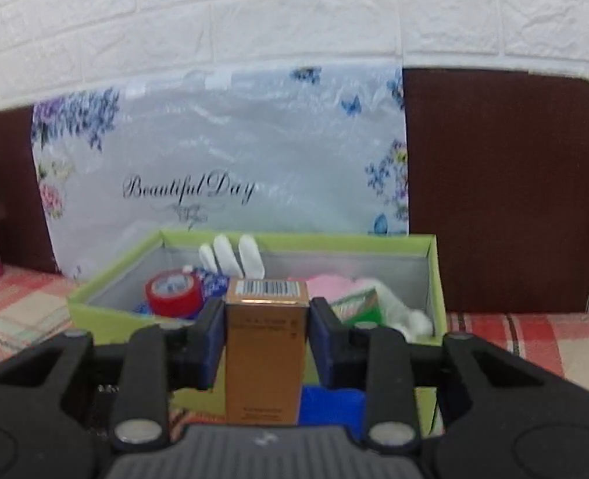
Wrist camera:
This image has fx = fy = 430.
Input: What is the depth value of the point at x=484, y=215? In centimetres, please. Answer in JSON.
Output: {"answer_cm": 39.3}
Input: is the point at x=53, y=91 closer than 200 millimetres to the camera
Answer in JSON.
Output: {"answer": false}
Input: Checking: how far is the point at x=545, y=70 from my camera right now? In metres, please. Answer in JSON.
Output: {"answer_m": 0.350}
